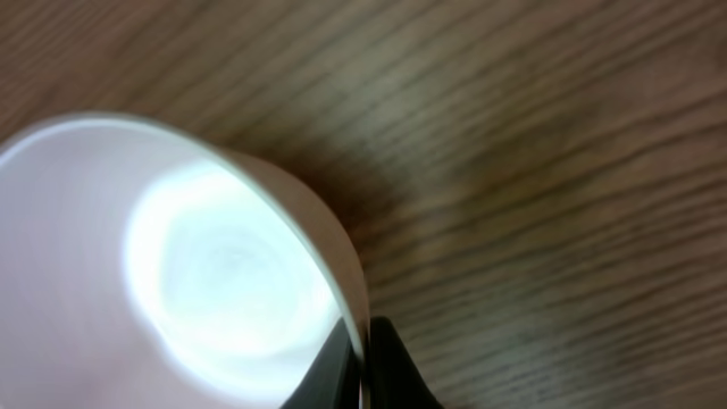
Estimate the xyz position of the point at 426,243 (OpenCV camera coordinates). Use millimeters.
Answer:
(27, 16, 149)

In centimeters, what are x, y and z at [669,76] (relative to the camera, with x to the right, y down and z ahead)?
(10.5, -4.3, 12.4)

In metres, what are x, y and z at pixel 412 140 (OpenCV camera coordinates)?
(0.020, -0.024, 0.143)

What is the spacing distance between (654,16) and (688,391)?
0.137m

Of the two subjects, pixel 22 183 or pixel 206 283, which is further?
pixel 206 283

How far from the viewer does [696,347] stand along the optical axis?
0.136 meters

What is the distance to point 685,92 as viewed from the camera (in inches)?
4.89

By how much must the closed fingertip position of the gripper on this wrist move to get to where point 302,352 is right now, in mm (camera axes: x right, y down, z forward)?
(-21, 20, 40)

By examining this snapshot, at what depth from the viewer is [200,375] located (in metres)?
0.137

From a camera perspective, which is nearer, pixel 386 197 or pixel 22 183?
pixel 22 183

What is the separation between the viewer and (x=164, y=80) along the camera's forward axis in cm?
15.8

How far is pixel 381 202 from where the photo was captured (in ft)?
0.490

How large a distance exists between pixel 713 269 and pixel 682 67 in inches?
2.85

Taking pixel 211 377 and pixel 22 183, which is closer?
pixel 22 183

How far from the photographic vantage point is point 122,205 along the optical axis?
0.410ft

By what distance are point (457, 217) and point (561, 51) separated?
70 mm

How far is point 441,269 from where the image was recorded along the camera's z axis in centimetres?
14.9

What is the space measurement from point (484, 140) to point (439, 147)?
1.7 cm

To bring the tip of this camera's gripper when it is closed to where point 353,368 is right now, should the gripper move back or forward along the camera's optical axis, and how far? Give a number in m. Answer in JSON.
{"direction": "back", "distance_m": 0.023}

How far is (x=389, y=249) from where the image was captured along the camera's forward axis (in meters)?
0.152

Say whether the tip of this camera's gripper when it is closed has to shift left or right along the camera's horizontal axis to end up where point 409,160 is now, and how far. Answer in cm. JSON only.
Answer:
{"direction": "right", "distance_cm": 2.0}

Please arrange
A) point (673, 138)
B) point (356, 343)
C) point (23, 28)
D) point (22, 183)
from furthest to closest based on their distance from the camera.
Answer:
point (23, 28) > point (673, 138) > point (22, 183) > point (356, 343)

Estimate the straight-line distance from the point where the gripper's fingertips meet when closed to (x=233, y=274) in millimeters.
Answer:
63

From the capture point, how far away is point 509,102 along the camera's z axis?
135 mm

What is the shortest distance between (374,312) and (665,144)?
0.409ft

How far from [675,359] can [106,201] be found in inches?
8.35

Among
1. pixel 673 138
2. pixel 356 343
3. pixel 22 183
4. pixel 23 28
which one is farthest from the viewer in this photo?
pixel 23 28
